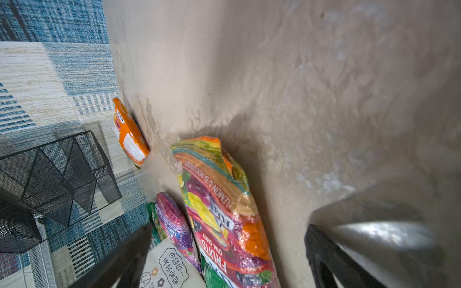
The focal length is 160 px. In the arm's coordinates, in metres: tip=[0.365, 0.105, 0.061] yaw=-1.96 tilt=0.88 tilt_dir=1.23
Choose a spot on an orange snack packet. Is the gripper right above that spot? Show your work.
Orange snack packet: pixel (125, 128)
Spot straight below the gripper: (269, 197)
Offset right in the picture ≈ -0.342 m
Offset up in the picture ≈ -0.056 m (measured in the arm's xy plane; from this camera angle, the point appears above the landing spot)
Picture right, in the arm's axes = (cos(yaw), sin(yaw)) = (cos(-1.96), sin(-1.96)) = (-0.379, -0.925)
Picture up, in the arm's axes = (-sin(yaw), cos(yaw)) = (0.925, -0.379)
Move = offset right × picture right + offset up × picture up = -0.342 × (-0.379, -0.925) + (-0.056) × (0.925, -0.379) = (0.078, 0.338) m
Target = tip + move = (0.365, 0.105) + (0.078, 0.338) = (0.443, 0.443) m
Length of the move = √(0.078² + 0.338²) = 0.347 m
Lined up (within 0.02 m)? 0.347 ≥ 0.02, so no
